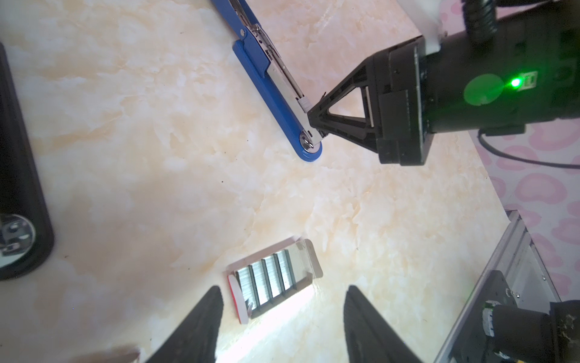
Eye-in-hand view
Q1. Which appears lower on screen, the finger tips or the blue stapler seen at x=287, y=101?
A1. The finger tips.

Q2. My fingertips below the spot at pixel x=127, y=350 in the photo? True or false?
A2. False.

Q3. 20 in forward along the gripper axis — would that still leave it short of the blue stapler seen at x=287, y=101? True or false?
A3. False.

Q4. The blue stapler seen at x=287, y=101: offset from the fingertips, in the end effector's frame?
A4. Right 0.3 in, up 2.4 in and forward 6.9 in.

